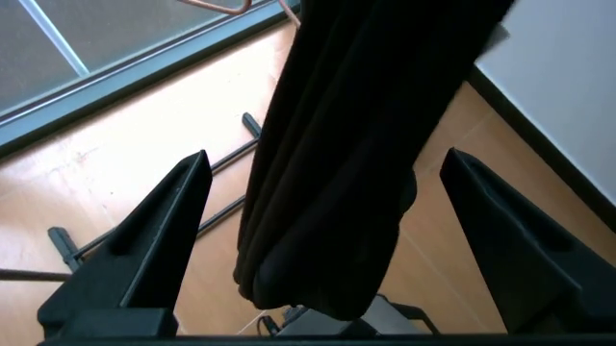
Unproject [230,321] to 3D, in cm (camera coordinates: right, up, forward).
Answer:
(-23.8, -47.9, 99.5)

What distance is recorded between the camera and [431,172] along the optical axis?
1293 mm

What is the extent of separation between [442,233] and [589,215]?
727 millimetres

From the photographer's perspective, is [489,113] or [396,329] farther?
[489,113]

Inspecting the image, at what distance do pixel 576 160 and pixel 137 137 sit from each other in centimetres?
177.2

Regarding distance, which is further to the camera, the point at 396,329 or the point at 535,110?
the point at 535,110

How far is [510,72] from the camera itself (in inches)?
50.37

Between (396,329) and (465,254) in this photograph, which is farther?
(465,254)

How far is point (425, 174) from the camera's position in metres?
1.28

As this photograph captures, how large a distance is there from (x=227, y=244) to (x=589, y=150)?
1462mm

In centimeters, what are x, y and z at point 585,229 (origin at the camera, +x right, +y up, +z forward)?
(120.1, -24.9, 132.9)

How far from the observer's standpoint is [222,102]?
1.25 meters

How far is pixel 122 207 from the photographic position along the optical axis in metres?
1.05

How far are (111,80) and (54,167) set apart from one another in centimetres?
36.3

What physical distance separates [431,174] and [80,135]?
4.384 ft

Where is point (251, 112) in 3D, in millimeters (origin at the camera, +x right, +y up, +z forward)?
(-213, 235, 1257)

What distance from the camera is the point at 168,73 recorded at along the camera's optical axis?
1.23m

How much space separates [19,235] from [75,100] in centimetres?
47.7

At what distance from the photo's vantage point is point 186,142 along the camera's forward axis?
1165 millimetres

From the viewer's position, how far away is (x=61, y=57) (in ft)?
3.28

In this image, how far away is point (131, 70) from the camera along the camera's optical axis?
117.2 cm
